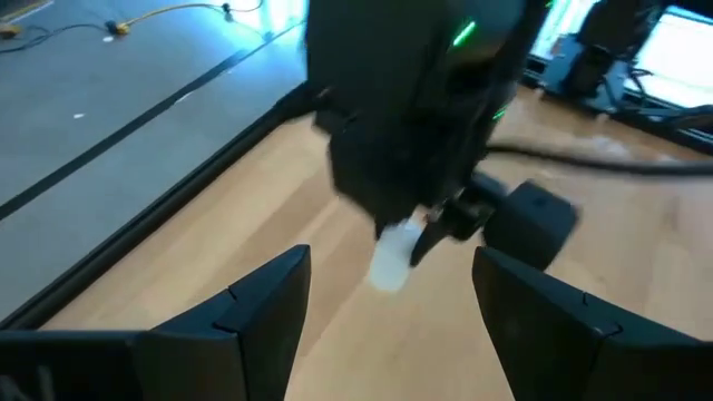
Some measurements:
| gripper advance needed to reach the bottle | 168 millimetres |
